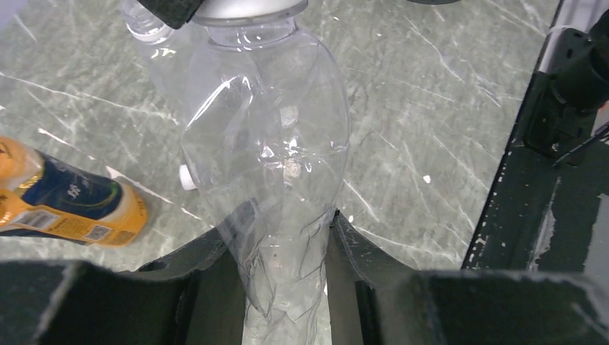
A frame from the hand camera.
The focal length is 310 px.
<question>depth from camera for the surface at 94,218
In centimeters, please. Round it. Say it as you would aloud.</question>
<answer>twenty-eight centimetres</answer>
<question>Let me know the depth of the surface at 363,138. In centimeters, please. Round it. Say it as you would aloud.</question>
<answer>thirty-nine centimetres</answer>
<question>Depth-wise, which is further back, the surface at 247,215 or the surface at 516,264?</question>
<answer>the surface at 516,264</answer>
<question>Tell me the distance between the camera and the surface at 359,42. In centimeters, please. Round it. Say it as you would aloud.</question>
<answer>forty-four centimetres</answer>
<question>Looking at this photo, is the surface at 17,126 or the surface at 594,56 farther from where the picture was taken?</question>
<answer>the surface at 17,126</answer>
<question>Estimate the distance that separates the surface at 94,218 and the surface at 516,264. In centimeters, please. Round it. Say it as you would aloud.</question>
<answer>forty-four centimetres</answer>
